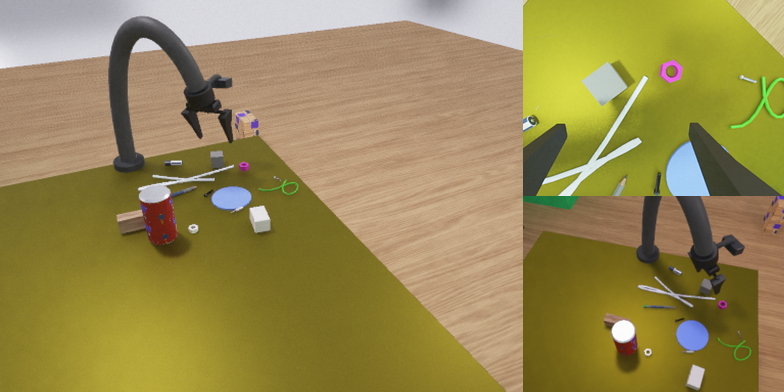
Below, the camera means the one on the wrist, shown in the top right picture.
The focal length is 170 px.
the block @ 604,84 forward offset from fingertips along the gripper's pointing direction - 0.07 metres
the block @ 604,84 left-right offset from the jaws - Left 0.03 metres
